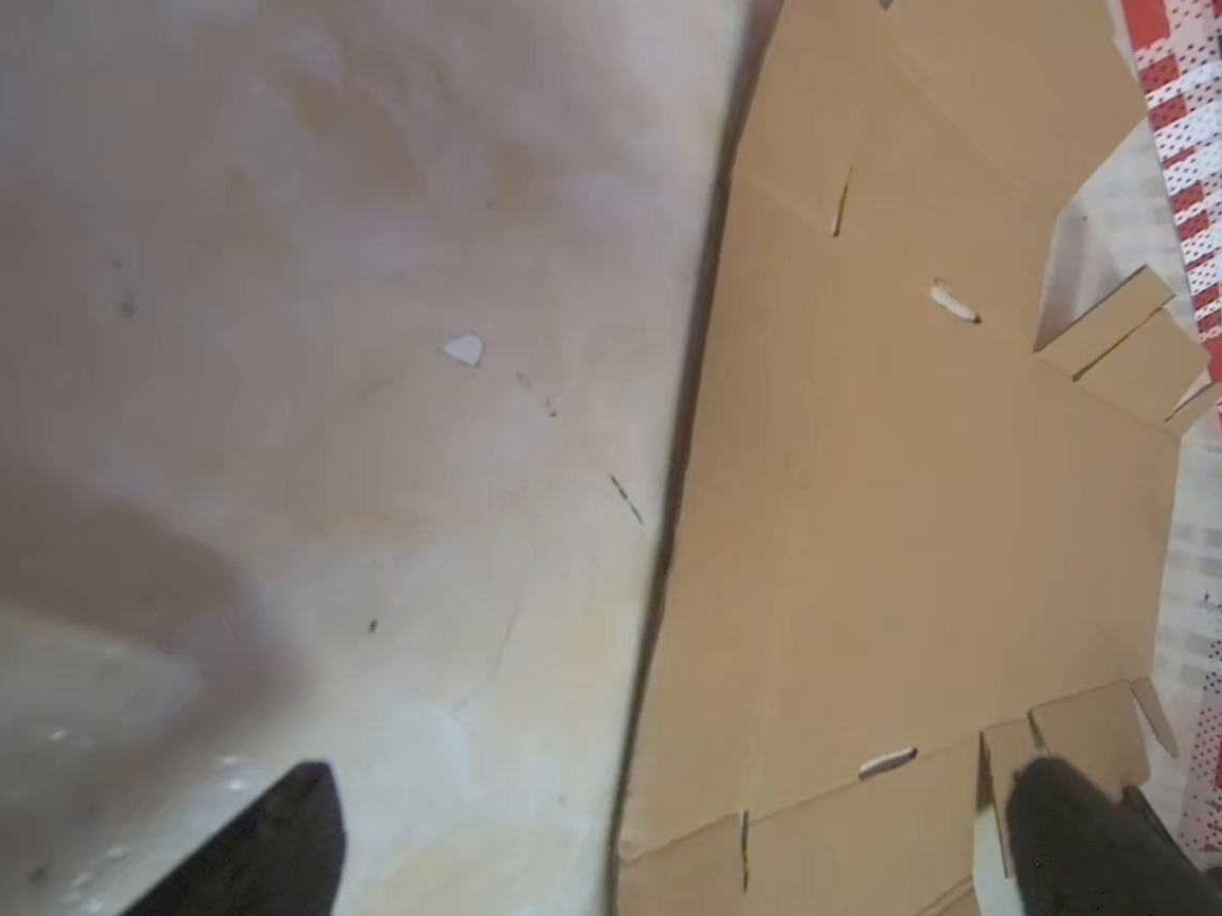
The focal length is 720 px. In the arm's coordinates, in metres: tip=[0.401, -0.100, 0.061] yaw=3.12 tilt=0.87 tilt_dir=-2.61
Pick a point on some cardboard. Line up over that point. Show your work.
Cardboard: pixel (900, 604)
Where the gripper would land: (470, 684)
Offset right in the image ≈ 0.154 m
Offset up in the image ≈ -0.021 m, after correcting for the viewing angle (in raw pixels, the point is above the landing spot)
Image right, in the arm's axes = (cos(yaw), sin(yaw)) = (cos(3.12), sin(3.12)) = (-1.000, 0.022)
Image up, in the arm's axes = (-sin(yaw), cos(yaw)) = (-0.022, -1.000)
Move = offset right × image right + offset up × image up = 0.154 × (-1.000, 0.022) + (-0.021) × (-0.022, -1.000) = (-0.154, 0.024) m
Target = tip + move = (0.401, -0.100) + (-0.154, 0.024) = (0.247, -0.076) m
Length of the move = √((-0.154)² + 0.024²) = 0.156 m
Lined up to begin with (within 0.02 m)? 0.156 ≥ 0.02, so no
